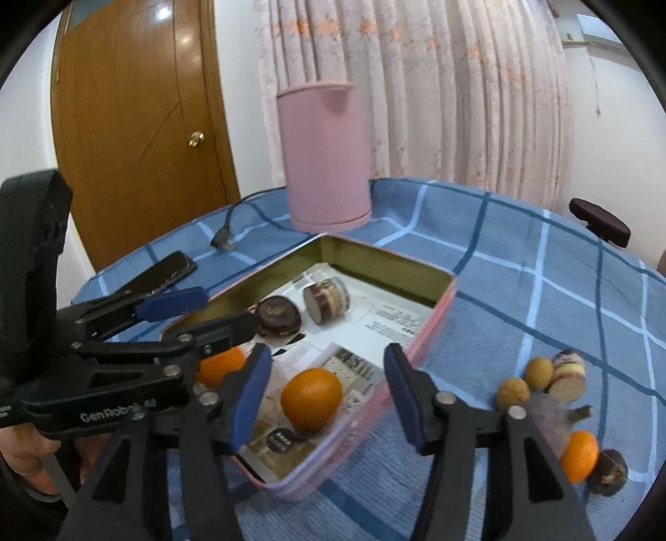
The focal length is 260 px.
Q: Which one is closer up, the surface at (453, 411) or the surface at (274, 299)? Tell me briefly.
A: That's the surface at (453, 411).
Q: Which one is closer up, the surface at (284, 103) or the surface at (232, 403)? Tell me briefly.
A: That's the surface at (232, 403).
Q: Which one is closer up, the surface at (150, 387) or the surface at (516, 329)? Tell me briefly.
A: That's the surface at (150, 387).
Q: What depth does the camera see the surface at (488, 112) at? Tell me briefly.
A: Depth: 930 mm.
